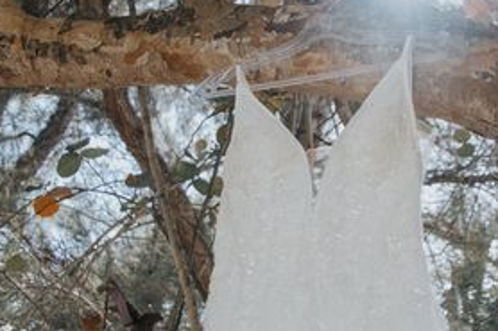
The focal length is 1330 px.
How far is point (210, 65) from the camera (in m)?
2.36
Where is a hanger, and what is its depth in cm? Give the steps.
Pixel: (285, 52)
Endpoints: (194, 90), (443, 58)
Span in the image = √((443 − 194)² + (90 − 58)²) = 251 px
True span ≈ 43.8 cm
Distance = focal length × true span / span in the image = 1330 × 43.8 / 251 = 232.1 cm
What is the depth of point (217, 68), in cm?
235.3
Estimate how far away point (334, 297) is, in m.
2.04
